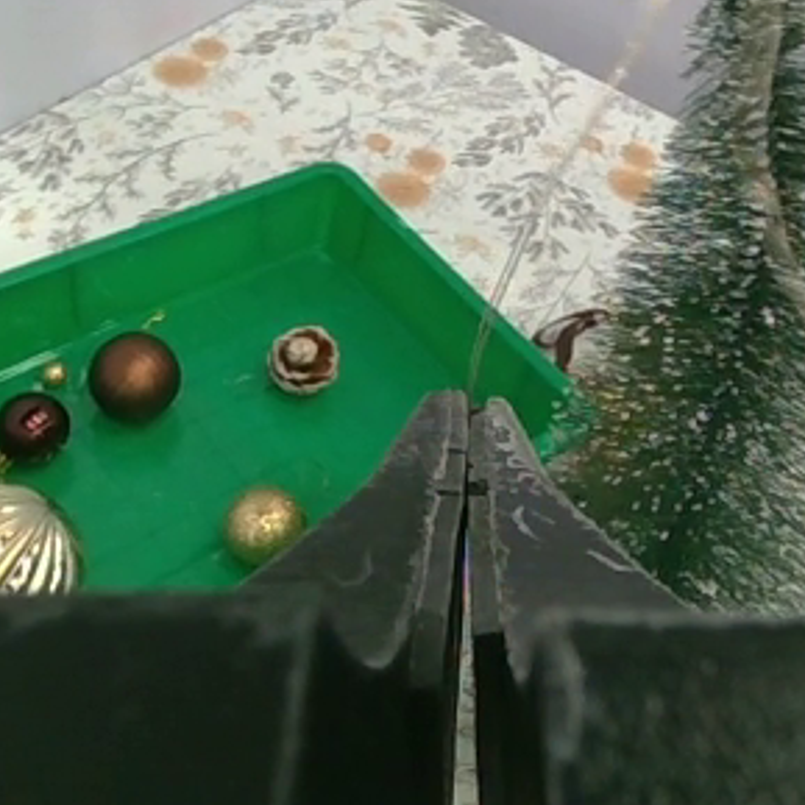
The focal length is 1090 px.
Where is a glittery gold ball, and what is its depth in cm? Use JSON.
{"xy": [266, 522], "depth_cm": 52.3}
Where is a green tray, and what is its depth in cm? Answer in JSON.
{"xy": [302, 246], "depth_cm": 70.1}
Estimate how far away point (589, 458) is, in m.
0.351
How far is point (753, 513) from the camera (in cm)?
33.8
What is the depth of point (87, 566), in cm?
52.4
